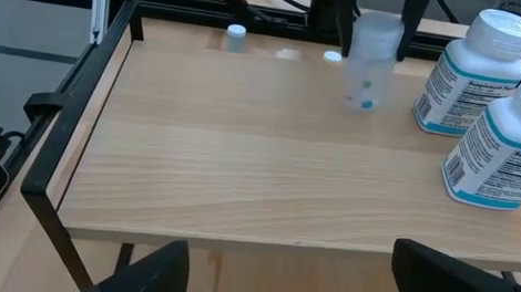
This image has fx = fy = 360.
Prompt: Should the gripper move down or up in the image to stay away from the white bottle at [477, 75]?
Response: down

Prompt: What lateral direction should the gripper take to retreat from the white bottle?
Response: left

Prompt: Would going 220 mm forward leave the gripper's fingertips short of the white bottle? Return a boolean.
Response: false

